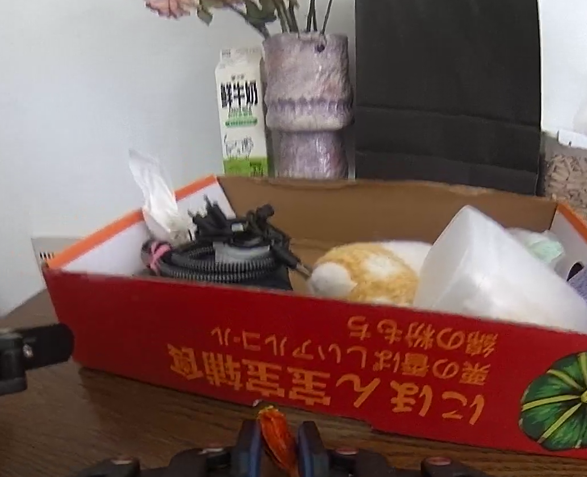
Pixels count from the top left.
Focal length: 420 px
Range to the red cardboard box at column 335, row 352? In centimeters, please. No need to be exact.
Around 17 centimeters.
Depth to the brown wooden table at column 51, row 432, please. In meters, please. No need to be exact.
Around 0.19 meters.
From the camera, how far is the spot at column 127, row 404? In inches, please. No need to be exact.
Around 8 inches.
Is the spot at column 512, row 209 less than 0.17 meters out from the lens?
No.
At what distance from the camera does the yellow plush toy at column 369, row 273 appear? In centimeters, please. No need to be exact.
Around 22 centimeters.
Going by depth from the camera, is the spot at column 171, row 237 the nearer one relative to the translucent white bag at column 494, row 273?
No.
